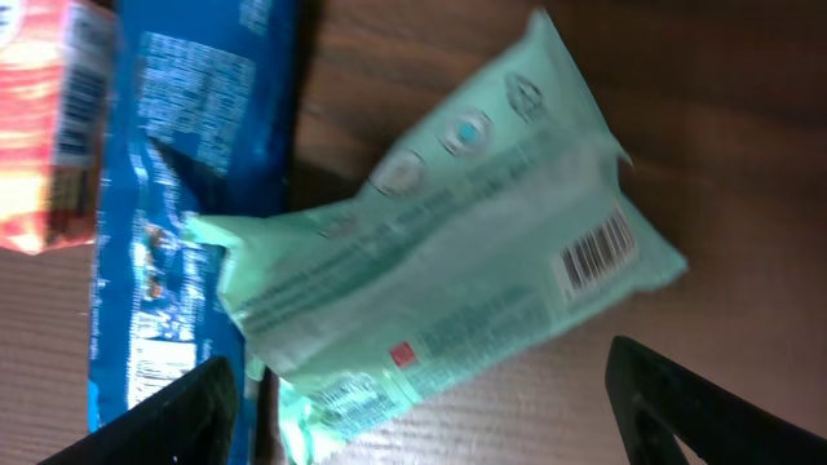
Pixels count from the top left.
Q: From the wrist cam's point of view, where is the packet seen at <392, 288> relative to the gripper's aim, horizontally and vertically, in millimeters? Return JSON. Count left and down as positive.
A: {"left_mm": 4, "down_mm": -18}
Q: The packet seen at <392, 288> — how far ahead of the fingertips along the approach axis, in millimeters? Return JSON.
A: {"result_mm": 12}
